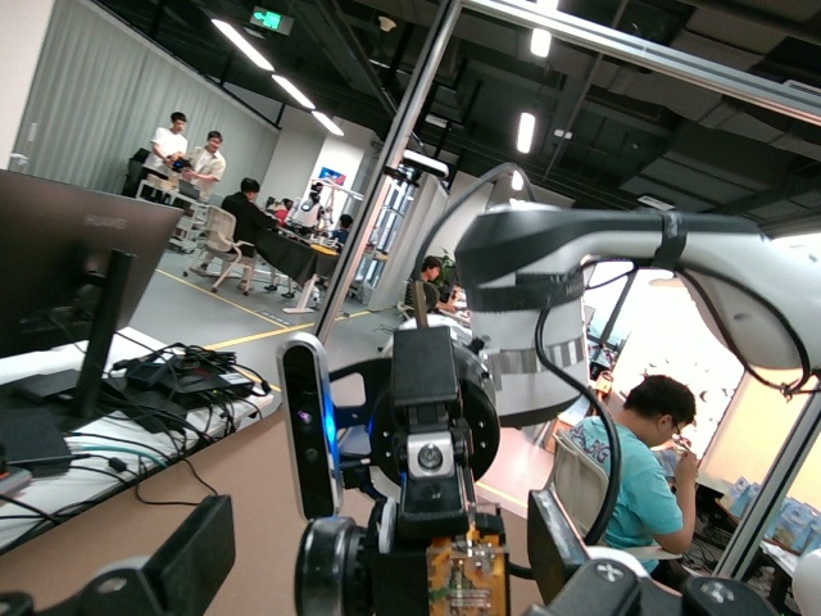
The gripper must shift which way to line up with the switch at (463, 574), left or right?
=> right
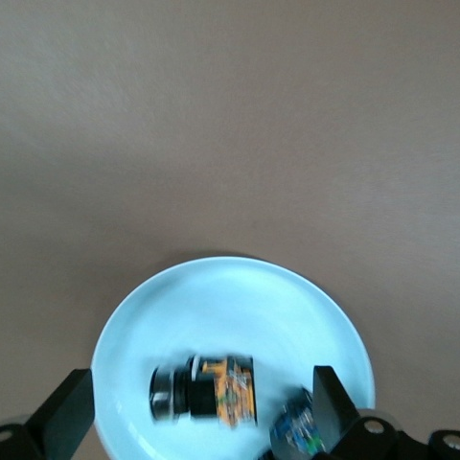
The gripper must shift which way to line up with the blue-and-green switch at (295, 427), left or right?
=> right
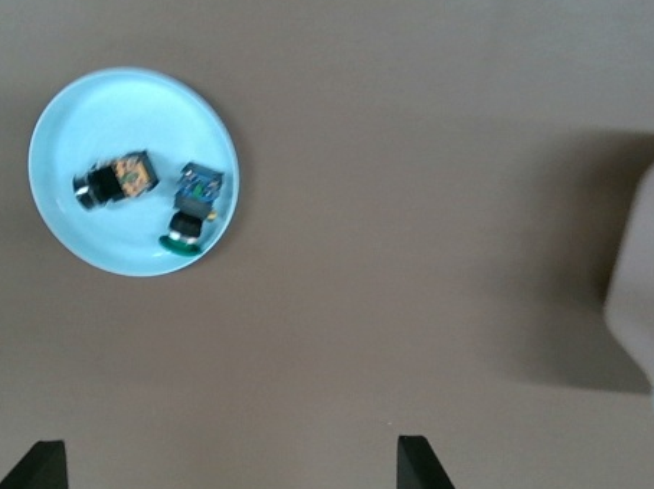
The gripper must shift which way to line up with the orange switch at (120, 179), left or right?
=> left
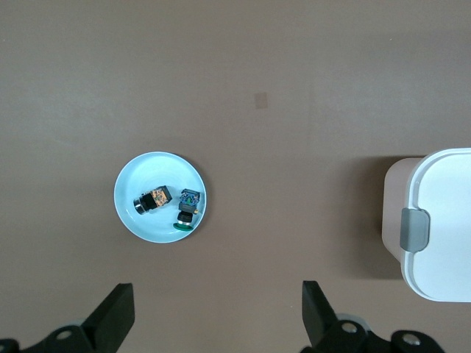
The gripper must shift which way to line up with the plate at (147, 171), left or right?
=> left
